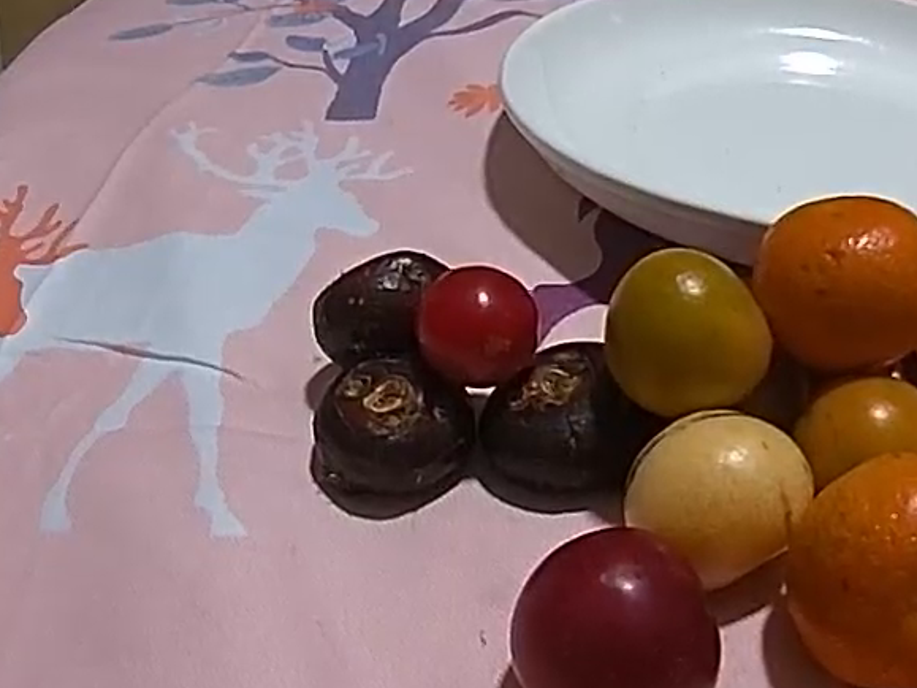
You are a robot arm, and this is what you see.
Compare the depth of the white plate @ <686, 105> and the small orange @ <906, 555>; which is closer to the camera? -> the small orange
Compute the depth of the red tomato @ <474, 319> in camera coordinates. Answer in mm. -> roughly 226 millimetres
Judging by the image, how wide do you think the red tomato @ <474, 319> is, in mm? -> roughly 29 millimetres
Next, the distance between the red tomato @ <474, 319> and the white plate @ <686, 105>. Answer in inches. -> roughly 8.3 inches
